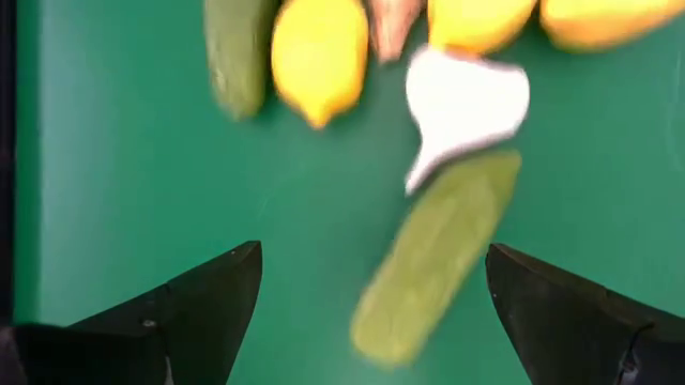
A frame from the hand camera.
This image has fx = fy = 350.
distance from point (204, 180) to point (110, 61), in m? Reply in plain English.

Straight line: 0.111 m.

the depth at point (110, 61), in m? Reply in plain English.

Point (110, 61) sits about 0.243 m away.

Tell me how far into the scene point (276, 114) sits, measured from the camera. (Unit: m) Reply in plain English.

The camera is 0.223 m from point (276, 114).

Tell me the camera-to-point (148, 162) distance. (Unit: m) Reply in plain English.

Its depth is about 0.241 m.

